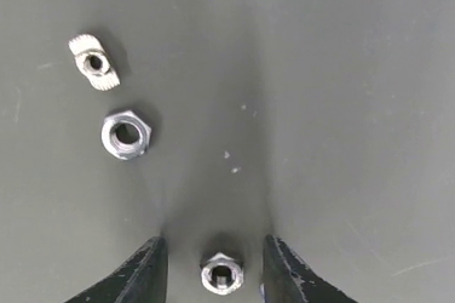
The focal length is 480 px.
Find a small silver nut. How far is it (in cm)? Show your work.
Position in the image: (125, 132)
Edge pixels: (107, 116), (143, 153)
Span in the image = √((143 − 107)² + (153 − 116)²) = 52 px
True span ≈ 1.4 cm
Distance from the camera = focal length × true span / span in the image = 480 × 1.4 / 52 = 12.9 cm
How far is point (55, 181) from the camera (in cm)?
14.3
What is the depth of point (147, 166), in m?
0.141
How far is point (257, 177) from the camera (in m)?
0.142
